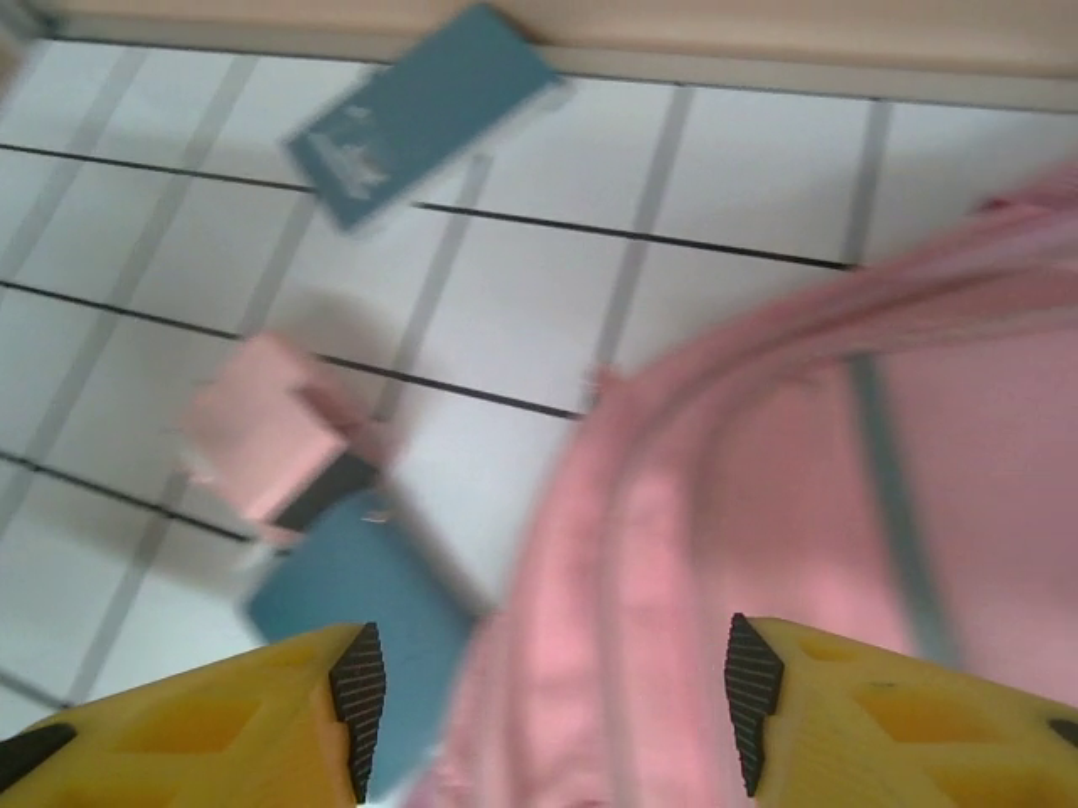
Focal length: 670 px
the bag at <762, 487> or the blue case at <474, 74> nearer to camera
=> The bag.
